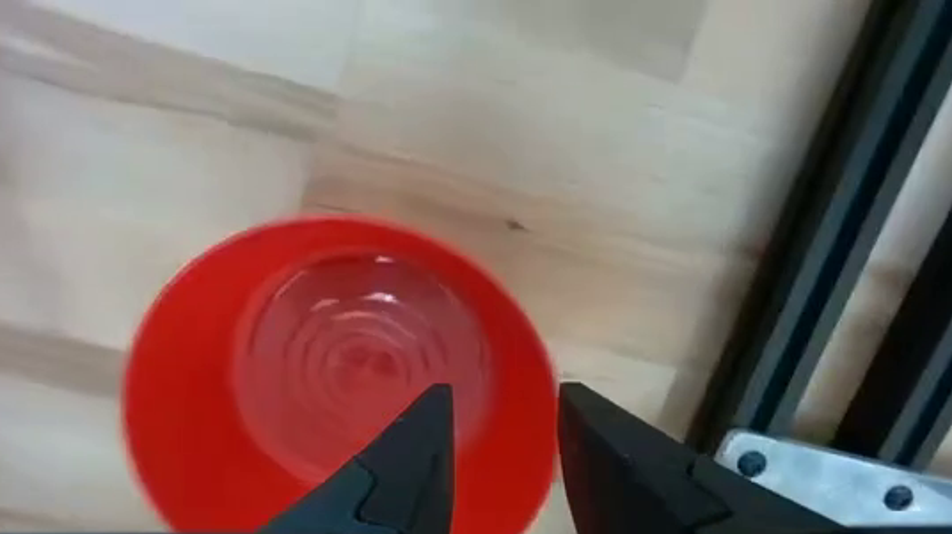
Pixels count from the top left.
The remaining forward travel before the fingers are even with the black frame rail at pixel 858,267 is 0.072 m.
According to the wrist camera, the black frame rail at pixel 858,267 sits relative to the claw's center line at 0.009 m up.
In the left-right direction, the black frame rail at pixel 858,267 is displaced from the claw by 0.108 m right.
